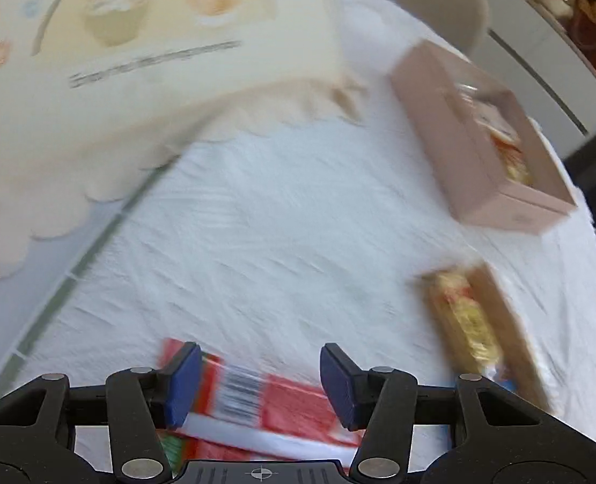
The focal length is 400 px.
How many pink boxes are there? One
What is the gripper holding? Nothing
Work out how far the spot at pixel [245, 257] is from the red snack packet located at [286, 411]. 9.2 centimetres
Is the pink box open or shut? The pink box is open.
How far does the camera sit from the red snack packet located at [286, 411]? 18.7 centimetres
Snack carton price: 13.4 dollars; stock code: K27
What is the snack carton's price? 13.4 dollars
